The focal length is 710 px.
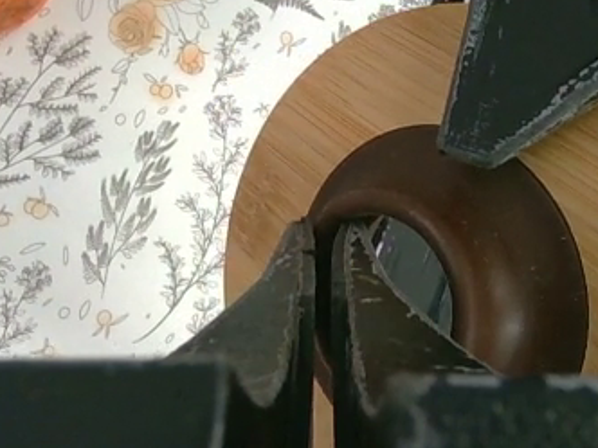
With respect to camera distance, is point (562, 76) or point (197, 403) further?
point (562, 76)

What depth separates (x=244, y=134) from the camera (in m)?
0.45

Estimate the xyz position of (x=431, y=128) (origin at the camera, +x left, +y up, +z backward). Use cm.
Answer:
(-2.5, 1.8, -13.2)

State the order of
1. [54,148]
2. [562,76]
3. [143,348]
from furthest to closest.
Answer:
[143,348] → [54,148] → [562,76]

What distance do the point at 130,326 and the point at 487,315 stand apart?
1.124ft

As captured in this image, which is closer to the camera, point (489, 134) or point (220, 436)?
point (220, 436)

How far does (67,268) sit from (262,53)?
0.18 m

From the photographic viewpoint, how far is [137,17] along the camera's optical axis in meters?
0.42

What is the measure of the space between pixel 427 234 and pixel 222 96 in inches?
13.24

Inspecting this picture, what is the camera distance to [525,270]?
0.12 m

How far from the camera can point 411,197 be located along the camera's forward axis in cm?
12.9

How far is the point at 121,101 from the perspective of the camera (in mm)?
423

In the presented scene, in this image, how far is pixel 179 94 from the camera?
43.5 centimetres

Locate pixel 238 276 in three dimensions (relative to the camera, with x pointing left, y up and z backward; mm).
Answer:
(13, -11, -161)

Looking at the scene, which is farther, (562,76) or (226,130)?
(226,130)

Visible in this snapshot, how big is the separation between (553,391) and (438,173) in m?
0.10

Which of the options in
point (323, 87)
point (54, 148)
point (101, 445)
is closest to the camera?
point (101, 445)

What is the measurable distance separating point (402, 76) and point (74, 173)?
0.32m

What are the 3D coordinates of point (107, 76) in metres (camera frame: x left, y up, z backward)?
(0.114, 0.088, -0.419)

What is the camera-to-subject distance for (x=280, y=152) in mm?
145

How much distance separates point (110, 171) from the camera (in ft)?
1.39

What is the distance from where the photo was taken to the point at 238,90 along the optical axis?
0.45 meters

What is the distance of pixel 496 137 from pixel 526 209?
1.4 centimetres
